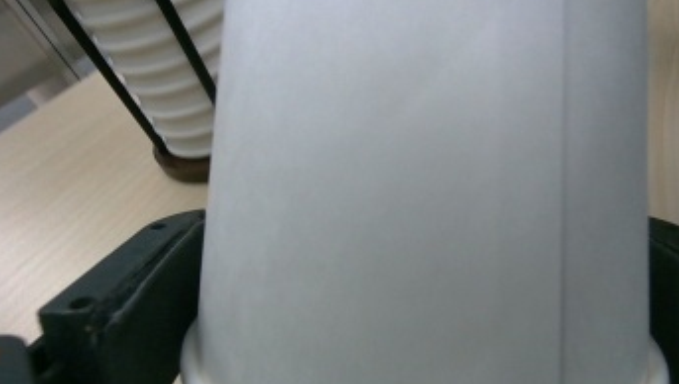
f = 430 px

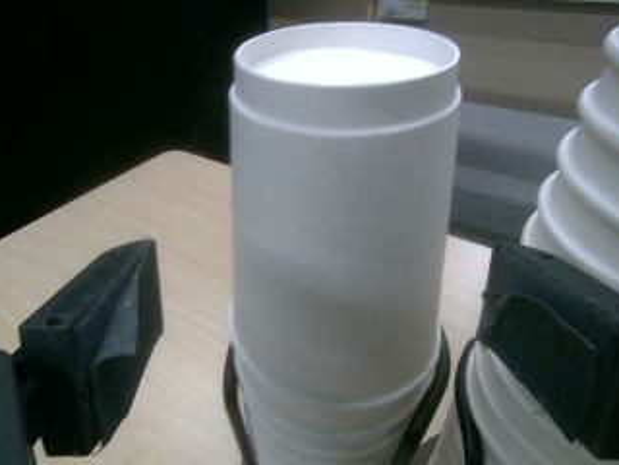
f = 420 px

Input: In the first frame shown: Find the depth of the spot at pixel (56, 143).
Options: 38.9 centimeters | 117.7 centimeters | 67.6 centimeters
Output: 38.9 centimeters
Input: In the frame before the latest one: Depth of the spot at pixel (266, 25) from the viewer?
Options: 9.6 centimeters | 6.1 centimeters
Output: 6.1 centimeters
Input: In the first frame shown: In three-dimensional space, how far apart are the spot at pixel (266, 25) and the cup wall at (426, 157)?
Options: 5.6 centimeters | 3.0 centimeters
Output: 3.0 centimeters
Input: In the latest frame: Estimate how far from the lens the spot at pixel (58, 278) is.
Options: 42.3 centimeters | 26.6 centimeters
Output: 42.3 centimeters
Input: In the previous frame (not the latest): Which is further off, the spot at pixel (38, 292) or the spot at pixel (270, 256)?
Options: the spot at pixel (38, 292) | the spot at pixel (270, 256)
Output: the spot at pixel (38, 292)
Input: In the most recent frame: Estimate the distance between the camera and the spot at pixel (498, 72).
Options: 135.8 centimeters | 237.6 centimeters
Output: 135.8 centimeters
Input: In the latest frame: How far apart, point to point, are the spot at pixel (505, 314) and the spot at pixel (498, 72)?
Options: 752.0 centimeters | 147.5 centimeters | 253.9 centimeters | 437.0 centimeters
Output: 147.5 centimeters
